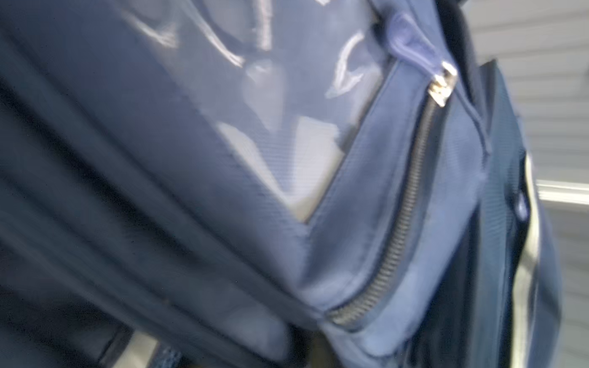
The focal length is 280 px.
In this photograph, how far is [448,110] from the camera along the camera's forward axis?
0.131m

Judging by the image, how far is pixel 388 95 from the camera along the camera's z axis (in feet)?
0.390

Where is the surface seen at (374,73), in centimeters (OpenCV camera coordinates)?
(3.0, -4.0, 11.5)

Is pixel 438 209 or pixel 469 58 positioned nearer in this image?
pixel 438 209

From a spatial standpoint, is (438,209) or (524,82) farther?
(524,82)

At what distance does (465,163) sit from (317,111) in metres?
0.076

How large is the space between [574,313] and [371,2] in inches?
33.89

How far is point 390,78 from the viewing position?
12.0cm

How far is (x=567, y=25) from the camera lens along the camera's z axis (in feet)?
1.502

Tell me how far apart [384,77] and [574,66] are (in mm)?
575

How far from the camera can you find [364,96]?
0.361ft

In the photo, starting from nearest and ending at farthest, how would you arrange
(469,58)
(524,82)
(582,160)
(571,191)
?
1. (469,58)
2. (524,82)
3. (582,160)
4. (571,191)

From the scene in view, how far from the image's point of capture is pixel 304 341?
0.085 m

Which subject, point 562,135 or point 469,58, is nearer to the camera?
point 469,58

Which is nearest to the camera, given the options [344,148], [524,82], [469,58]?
[344,148]

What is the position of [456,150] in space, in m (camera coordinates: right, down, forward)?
(0.065, -0.013, 0.128)

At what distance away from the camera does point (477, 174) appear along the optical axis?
0.137m

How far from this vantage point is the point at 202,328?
68 mm

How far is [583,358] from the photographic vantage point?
25.98 inches

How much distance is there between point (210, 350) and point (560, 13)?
60.1cm

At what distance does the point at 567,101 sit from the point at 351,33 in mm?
655

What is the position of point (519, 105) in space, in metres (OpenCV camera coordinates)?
(0.423, -0.141, 0.607)

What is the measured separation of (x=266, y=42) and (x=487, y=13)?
52.9 cm
